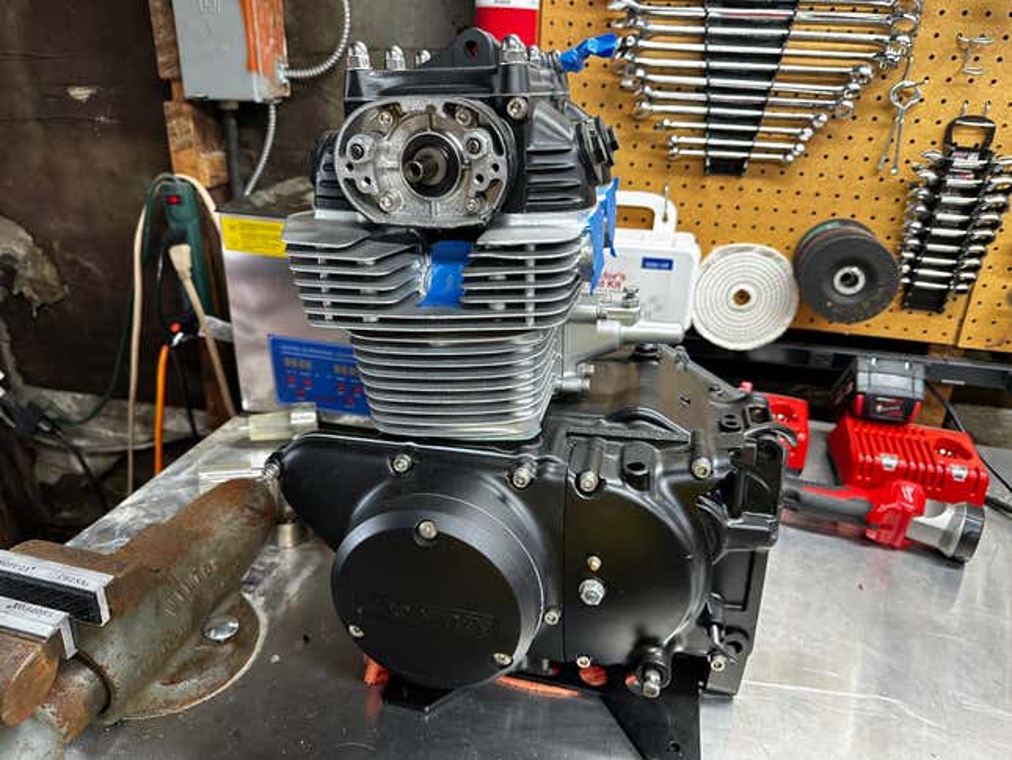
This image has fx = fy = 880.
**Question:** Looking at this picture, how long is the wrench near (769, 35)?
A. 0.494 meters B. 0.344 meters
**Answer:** B.

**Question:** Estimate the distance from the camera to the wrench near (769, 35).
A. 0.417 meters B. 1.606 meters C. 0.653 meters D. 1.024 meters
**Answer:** D.

